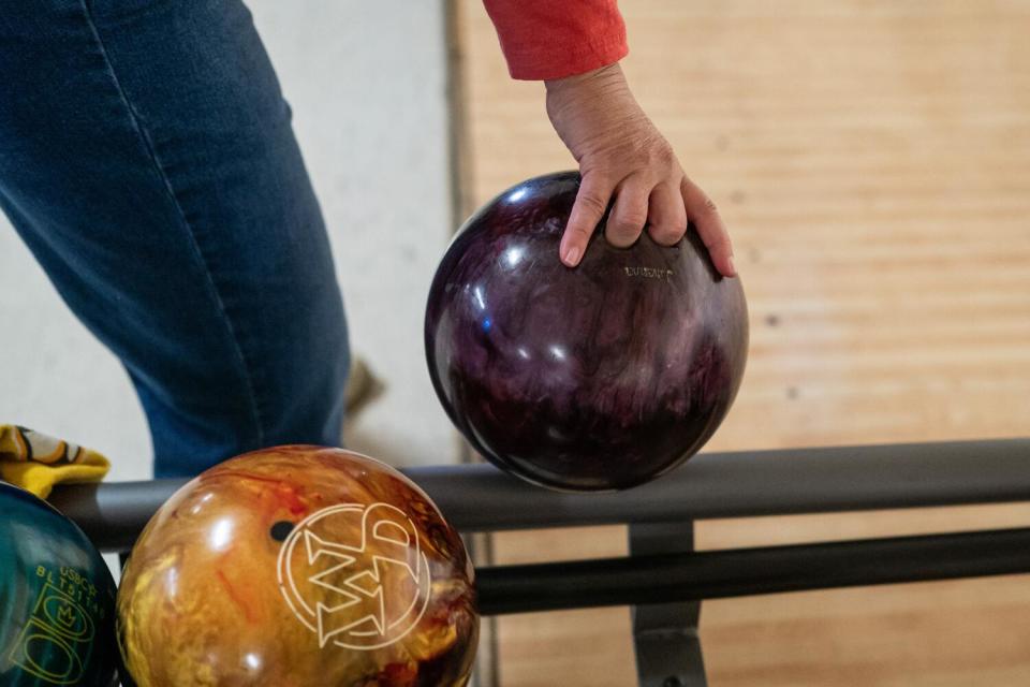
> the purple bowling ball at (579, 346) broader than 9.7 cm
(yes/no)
Yes
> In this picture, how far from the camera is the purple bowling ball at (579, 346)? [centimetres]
It's 96 cm away.
